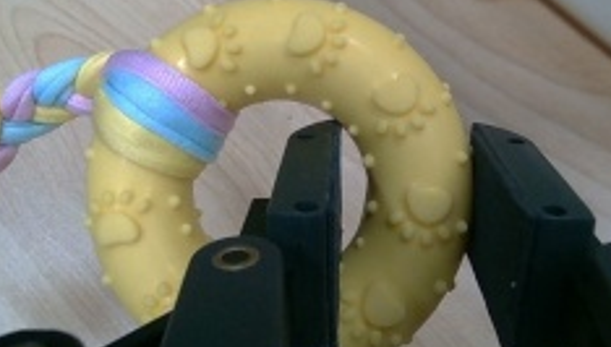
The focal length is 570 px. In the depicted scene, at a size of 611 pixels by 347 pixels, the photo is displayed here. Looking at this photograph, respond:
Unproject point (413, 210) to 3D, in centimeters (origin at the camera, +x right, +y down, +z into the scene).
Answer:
(1.8, 0.6, 9.3)

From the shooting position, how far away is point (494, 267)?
84mm

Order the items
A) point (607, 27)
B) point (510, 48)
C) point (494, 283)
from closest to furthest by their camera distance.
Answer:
point (494, 283) < point (607, 27) < point (510, 48)

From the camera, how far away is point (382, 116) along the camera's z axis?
94 millimetres

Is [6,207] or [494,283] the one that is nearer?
[494,283]

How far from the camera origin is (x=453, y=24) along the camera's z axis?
0.188 meters

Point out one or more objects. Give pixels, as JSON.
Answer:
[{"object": "yellow ring toy", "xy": [382, 118]}]

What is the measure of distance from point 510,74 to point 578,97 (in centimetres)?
2.3

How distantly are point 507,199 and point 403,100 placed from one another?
0.080 ft

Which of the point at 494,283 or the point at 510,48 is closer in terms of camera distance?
the point at 494,283

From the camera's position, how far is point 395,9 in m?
0.192

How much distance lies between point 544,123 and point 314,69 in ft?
0.365

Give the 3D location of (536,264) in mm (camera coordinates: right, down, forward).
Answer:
(30, 12, 72)

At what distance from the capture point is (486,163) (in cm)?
8.8

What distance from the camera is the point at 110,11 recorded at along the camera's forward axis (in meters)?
0.201

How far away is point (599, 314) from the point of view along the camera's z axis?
2.55 inches

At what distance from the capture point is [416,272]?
0.306 feet

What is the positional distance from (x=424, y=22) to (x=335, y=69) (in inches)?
4.23
